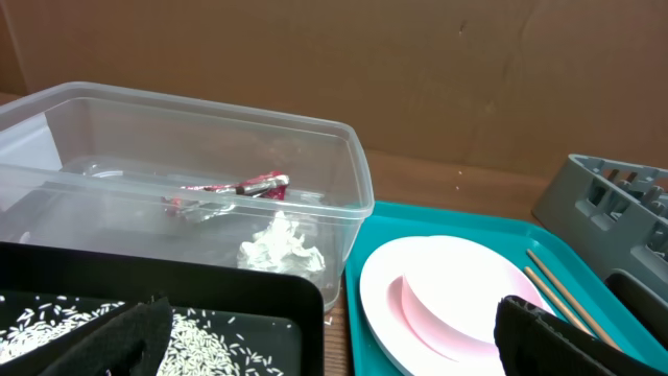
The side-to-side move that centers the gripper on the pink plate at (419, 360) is 6.6 centimetres to the right.
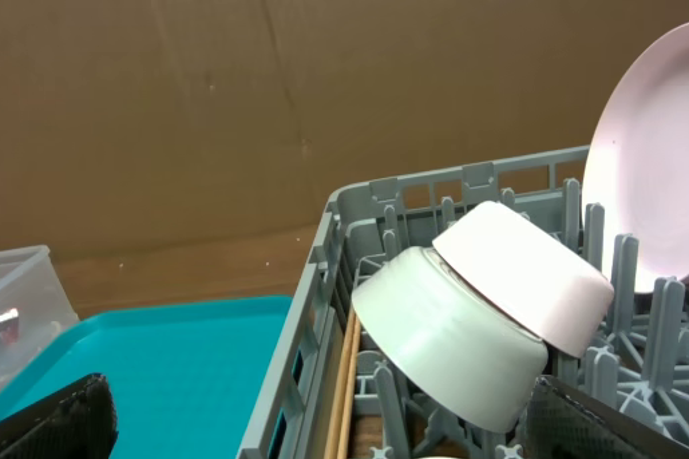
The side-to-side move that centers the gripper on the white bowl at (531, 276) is 11.8 centimetres to the right.
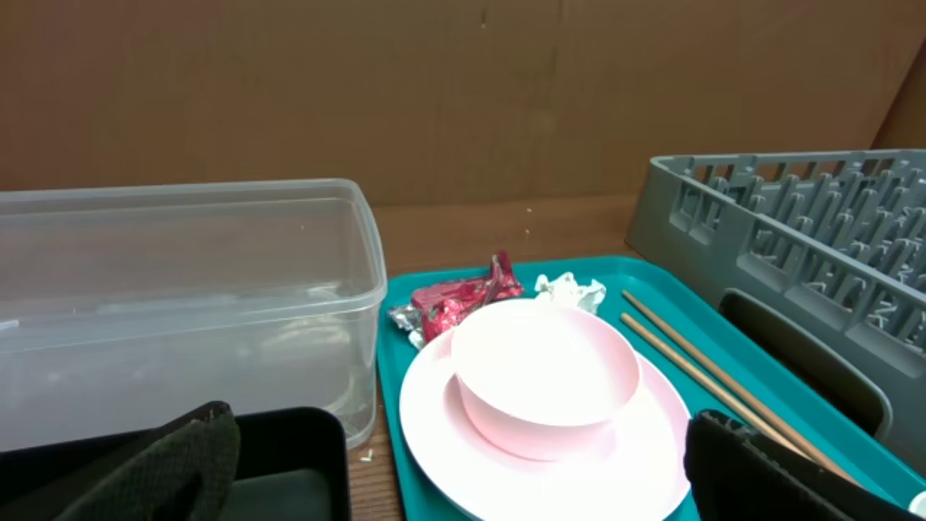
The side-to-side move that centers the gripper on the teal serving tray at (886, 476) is 26.4 centimetres to the right.
